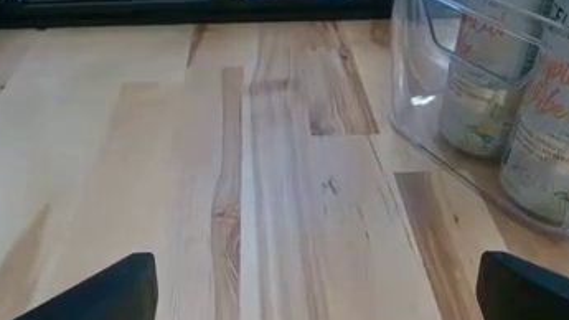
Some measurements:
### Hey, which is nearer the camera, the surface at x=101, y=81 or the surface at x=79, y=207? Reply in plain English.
The surface at x=79, y=207 is in front.

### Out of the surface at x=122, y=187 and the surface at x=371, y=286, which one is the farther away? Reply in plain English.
The surface at x=122, y=187 is the more distant one.

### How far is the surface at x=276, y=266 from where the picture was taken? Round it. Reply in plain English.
Its depth is about 25 cm.

